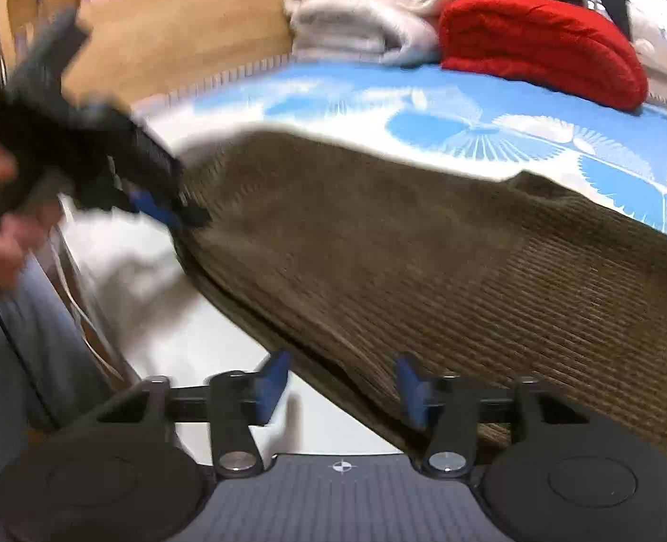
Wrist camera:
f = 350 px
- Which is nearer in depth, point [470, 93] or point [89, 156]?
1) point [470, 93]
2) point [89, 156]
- 2)
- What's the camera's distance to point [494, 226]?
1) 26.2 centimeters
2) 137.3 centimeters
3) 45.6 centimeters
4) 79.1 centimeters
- 1)
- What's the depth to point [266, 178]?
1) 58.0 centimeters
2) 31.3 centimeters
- 2)
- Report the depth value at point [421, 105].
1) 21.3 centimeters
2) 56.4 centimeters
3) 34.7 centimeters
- 2)
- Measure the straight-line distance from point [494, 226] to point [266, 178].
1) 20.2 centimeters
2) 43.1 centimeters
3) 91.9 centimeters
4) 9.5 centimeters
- 1)
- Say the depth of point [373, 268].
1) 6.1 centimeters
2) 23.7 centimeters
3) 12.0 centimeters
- 2)
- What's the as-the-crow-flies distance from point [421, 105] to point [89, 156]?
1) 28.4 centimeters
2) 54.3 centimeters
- 2)
